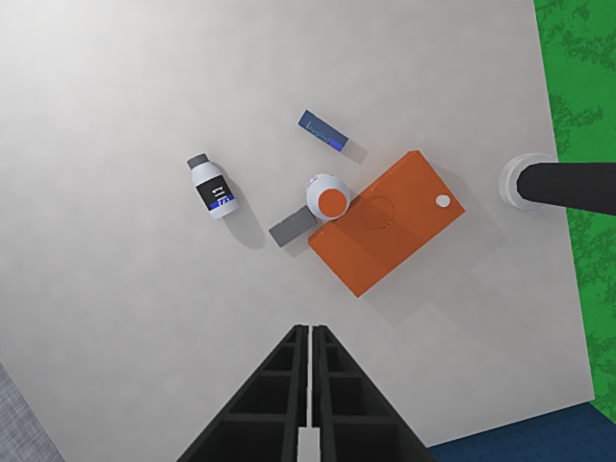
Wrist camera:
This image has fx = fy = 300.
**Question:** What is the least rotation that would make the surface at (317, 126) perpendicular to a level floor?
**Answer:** Approximately 89°

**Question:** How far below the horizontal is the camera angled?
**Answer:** Approximately 78°

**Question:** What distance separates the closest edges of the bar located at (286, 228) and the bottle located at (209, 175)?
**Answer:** Approximately 5.9 centimetres

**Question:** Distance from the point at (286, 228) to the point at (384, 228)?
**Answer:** Approximately 15.3 centimetres

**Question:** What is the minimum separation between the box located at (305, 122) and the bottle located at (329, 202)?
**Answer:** Approximately 3.8 centimetres

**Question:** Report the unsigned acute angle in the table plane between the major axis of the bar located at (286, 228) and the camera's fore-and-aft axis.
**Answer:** Approximately 60°

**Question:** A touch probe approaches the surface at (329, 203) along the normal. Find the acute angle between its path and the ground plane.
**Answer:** Approximately 90°

